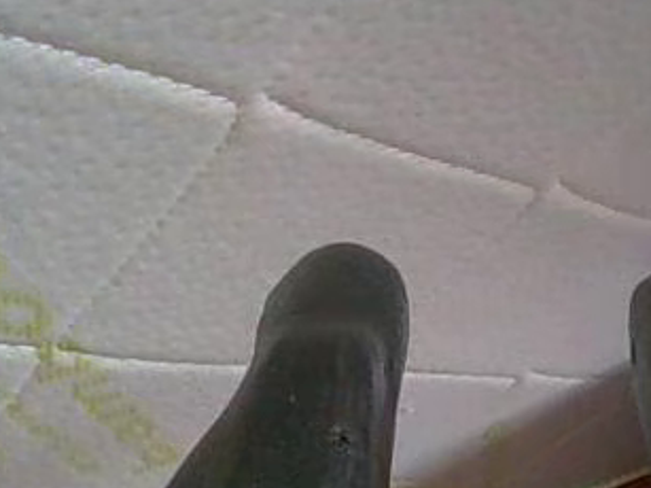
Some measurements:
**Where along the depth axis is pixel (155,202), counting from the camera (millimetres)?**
Depth: 220 mm.

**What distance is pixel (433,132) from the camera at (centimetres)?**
Pixel (433,132) sits about 22.7 cm away.

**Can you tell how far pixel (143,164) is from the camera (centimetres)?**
Estimated at 20.8 cm.

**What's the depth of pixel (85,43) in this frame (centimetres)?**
17.6 cm from the camera.

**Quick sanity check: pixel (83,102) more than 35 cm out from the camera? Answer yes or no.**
No.

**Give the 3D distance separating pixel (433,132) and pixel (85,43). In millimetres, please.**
Best guess: 90 mm.

